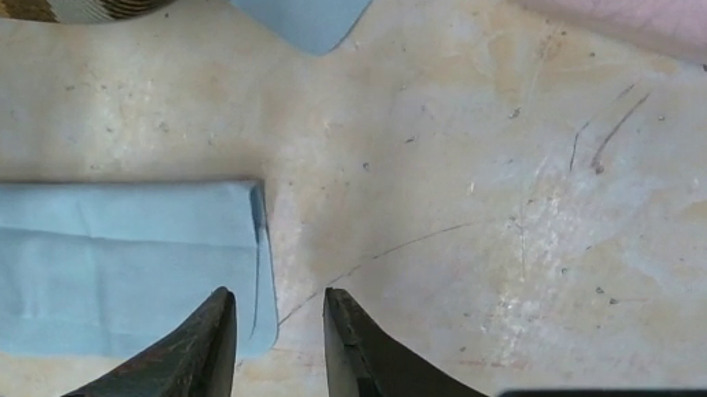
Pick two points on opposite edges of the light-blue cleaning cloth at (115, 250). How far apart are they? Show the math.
True size ≈ 7.1 cm
Edge pixels: (114, 186), (117, 357)
Size in the image = √((117 − 114)² + (357 − 186)²) = 171 px
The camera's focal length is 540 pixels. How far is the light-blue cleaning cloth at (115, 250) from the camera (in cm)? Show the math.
Distance from the camera = focal length × true size / size in the image = 540 × 7.1 / 171 = 22.4 cm
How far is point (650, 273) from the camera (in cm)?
16.9
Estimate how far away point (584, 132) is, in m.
0.167
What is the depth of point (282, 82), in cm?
18.7
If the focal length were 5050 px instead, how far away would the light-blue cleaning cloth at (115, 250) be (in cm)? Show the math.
Distance from the camera = focal length × true size / size in the image = 5050 × 7.1 / 171 = 209.7 cm
